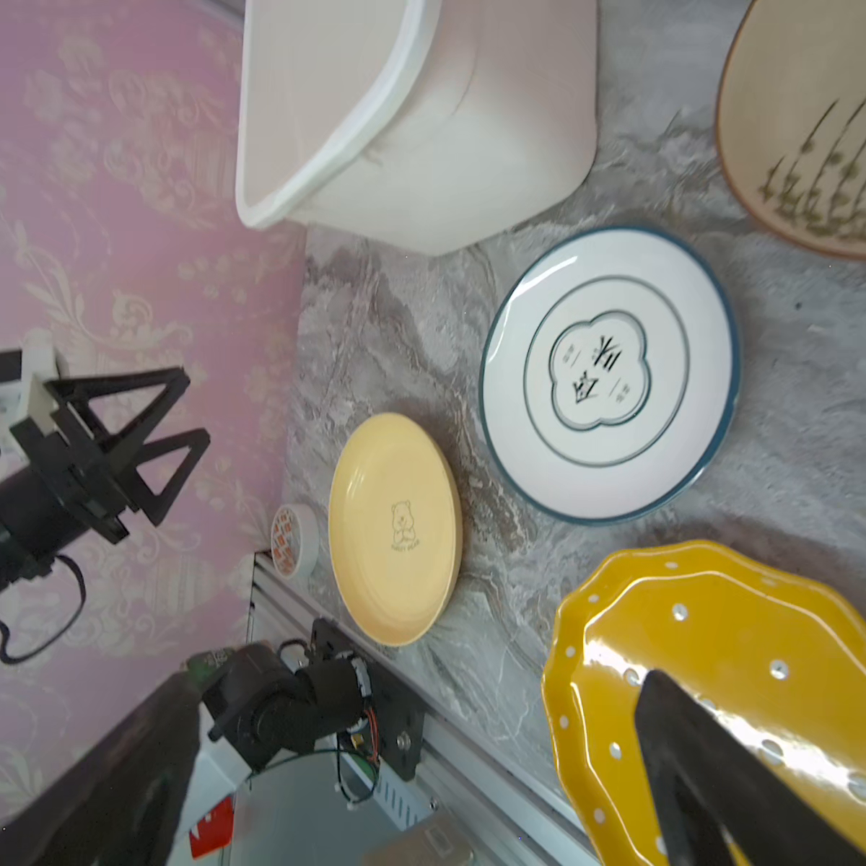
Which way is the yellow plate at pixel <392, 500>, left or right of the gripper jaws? Left.
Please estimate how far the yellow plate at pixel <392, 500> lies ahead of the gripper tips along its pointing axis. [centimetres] Around 34.9 centimeters.
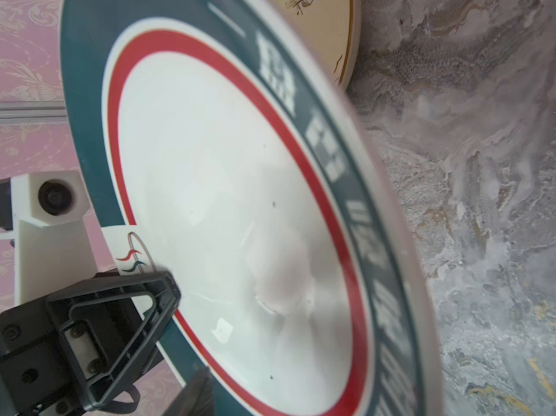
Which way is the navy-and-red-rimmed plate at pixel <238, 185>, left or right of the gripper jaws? Left.
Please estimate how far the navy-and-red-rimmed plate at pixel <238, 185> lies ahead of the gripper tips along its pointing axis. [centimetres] Around 2.4 centimeters.
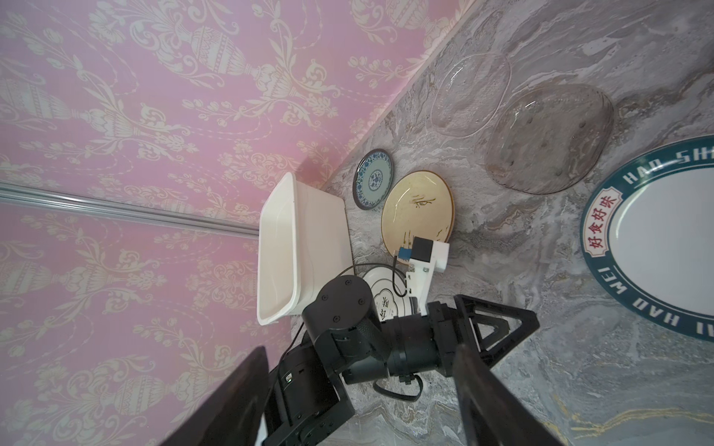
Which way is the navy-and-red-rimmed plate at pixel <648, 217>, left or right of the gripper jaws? Right.
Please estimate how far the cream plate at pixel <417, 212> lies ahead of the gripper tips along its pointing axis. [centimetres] Around 40.7 centimeters.
